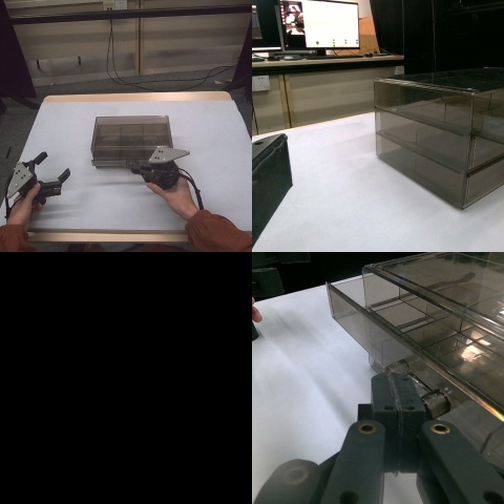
1. Find the depth of point x=274, y=322.
A) 34.1 centimetres
B) 58.4 centimetres
A
2. Which is the more faraway one, point x=345, y=480 or point x=450, y=302?
A) point x=345, y=480
B) point x=450, y=302
B
3. Is distance camera to point x=309, y=367 smaller than 13 centimetres?
A) Yes
B) No
B
4. Point x=328, y=327 vs point x=435, y=427: is the first one nearer the camera?
A) No
B) Yes
A
